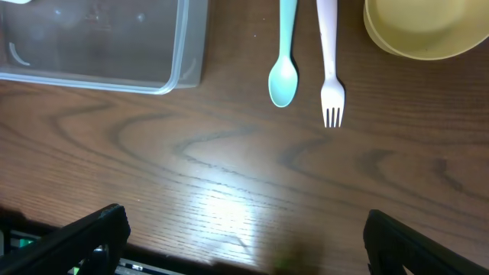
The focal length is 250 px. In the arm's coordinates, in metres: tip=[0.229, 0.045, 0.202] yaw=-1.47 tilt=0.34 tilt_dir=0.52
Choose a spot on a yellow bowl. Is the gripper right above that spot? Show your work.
Yellow bowl: at (423, 30)
Spot straight below the gripper: (268, 145)
Error right in the picture ≈ 0.163 m
Error up in the picture ≈ 0.129 m
Picture right, in the arm's axes = (cos(yaw), sin(yaw)) = (cos(-1.47), sin(-1.47)) = (0.101, -0.995)
Picture up, in the arm's axes = (-sin(yaw), cos(yaw)) = (0.995, 0.101)
Move = error right × picture right + error up × picture up = 0.163 × (0.101, -0.995) + 0.129 × (0.995, 0.101) = (0.145, -0.149) m
Goal = tip + move = (0.229, 0.045) + (0.145, -0.149) = (0.374, -0.104) m
Distance to move = √(0.145² + (-0.149)²) = 0.208 m
Lined up (within 0.02 m)? 0.208 ≥ 0.02, so no
